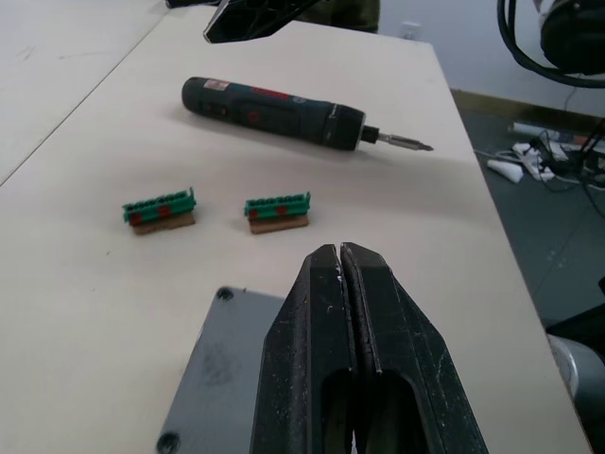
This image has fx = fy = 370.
Of the two, the flat grey lid @ (220, 378) and the point at (551, 60), which is closest to the camera?
The flat grey lid @ (220, 378).

depth check: the point at (309, 207) vs the point at (563, 340), which is farther
The point at (563, 340).

What's the straight distance from the flat grey lid @ (220, 378) over to the point at (444, 100)?
39 cm.

